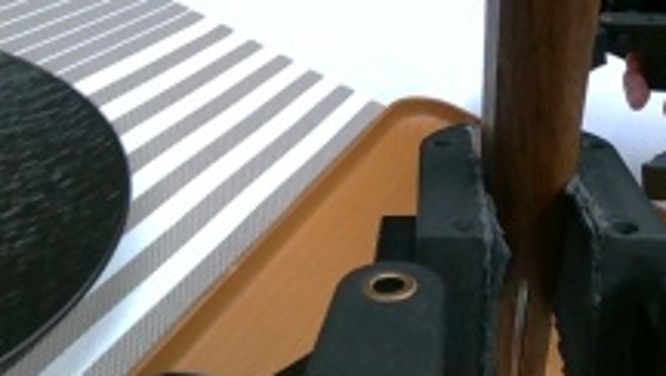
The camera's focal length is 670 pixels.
(1) depth check: the brown wooden handle seen at (x=553, y=1) beyond pixel (x=337, y=127)? (Y/N)
Solution: N
(2) Is pixel (x=94, y=186) out past 0.7 m from the camera? (Y/N)
Solution: N
(3) At what distance from the camera does pixel (x=134, y=87) appear?
Solution: 0.390 m
